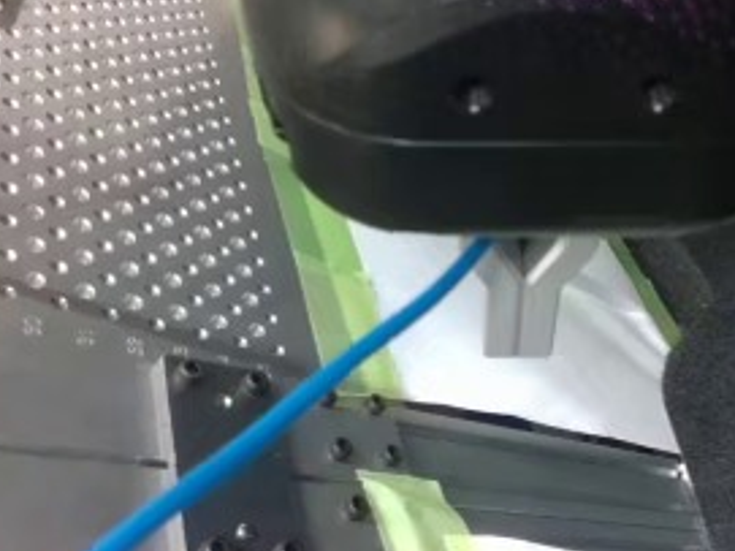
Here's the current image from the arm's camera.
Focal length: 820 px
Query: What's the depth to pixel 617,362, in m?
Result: 0.648m.
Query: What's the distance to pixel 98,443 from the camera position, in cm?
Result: 31.0cm.
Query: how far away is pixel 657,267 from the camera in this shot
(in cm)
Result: 87.6cm.
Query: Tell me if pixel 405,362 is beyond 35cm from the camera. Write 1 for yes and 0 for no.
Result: 1
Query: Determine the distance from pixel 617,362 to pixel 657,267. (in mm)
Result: 268mm.
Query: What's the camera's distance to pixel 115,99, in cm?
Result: 46.3cm.
